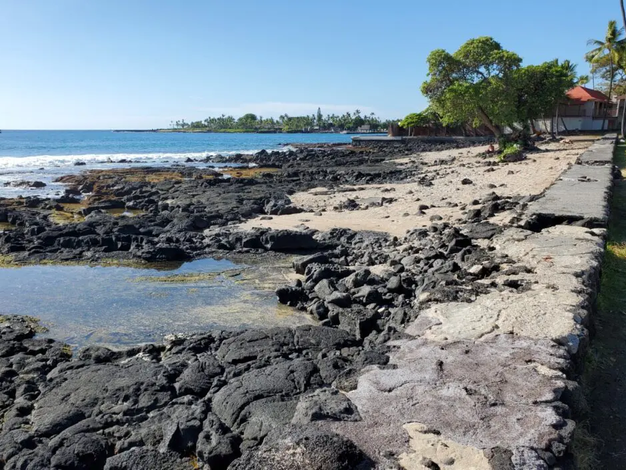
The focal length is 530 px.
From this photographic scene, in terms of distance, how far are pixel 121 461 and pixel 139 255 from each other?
7.95 metres

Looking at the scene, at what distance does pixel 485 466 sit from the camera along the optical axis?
289cm

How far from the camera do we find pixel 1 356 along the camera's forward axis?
243 inches

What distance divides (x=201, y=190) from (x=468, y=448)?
65.4ft

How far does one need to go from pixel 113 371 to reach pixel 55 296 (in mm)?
4264

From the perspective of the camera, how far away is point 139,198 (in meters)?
20.5

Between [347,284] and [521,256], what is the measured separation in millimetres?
2484

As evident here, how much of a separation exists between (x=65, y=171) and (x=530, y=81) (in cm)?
3174

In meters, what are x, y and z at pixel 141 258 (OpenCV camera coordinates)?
(-3.59, 0.49, 11.01)

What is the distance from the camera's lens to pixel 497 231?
29.7 feet

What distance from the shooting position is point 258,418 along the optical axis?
3.86 metres

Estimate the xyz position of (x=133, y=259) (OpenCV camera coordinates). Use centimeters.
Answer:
(-375, 51, 1102)

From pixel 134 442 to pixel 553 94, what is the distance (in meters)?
35.0

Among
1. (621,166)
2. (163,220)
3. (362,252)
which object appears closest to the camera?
(362,252)

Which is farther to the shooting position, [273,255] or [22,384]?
[273,255]

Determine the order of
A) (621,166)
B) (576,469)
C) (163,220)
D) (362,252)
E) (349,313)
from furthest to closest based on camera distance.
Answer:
(621,166), (163,220), (362,252), (349,313), (576,469)

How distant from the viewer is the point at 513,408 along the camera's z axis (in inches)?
134

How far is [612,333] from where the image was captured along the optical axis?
5196mm

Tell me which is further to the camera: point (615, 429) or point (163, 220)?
point (163, 220)

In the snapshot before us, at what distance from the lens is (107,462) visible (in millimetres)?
3582

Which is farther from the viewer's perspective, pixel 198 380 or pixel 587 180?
pixel 587 180

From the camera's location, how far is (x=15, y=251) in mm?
11806

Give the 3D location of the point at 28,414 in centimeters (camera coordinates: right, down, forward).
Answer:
(-250, 157, 462)
